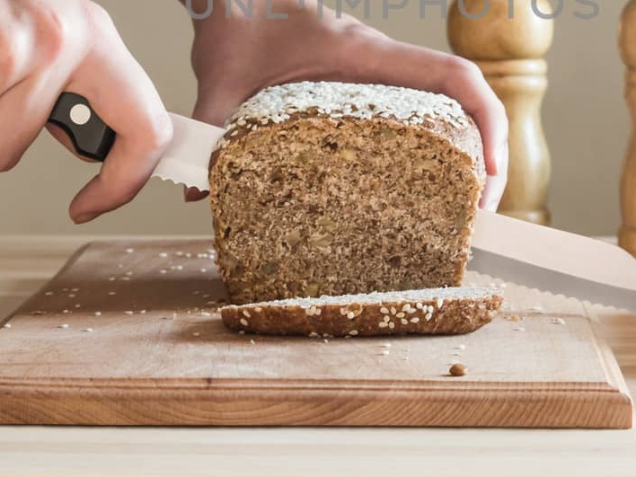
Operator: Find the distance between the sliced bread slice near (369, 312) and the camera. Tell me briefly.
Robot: Roughly 815 millimeters from the viewpoint.
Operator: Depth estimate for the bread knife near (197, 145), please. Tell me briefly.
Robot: Roughly 878 millimeters from the viewpoint.
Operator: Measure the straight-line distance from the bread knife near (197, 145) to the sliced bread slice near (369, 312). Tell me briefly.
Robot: Around 110 millimeters, point to point.
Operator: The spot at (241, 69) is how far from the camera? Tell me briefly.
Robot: 989 millimeters.
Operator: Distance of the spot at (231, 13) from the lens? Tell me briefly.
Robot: It's 983 millimeters away.
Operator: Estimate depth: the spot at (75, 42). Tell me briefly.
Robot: It's about 808 millimeters away.
